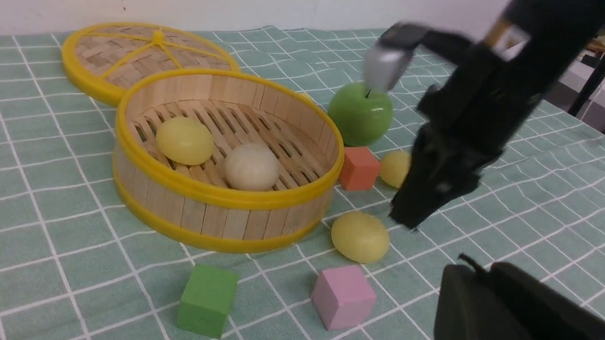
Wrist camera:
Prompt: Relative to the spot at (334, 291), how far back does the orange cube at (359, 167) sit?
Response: 15.9 cm.

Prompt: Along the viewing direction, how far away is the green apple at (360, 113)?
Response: 60.5 cm.

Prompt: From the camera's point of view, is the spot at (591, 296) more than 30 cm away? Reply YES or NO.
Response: YES.

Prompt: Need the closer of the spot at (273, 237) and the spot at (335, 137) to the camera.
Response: The spot at (273, 237).

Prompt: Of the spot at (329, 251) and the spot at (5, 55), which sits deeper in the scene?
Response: The spot at (5, 55).

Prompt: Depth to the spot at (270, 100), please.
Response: 57.8 cm.

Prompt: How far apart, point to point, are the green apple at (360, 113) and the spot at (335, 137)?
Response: 10.4 cm.

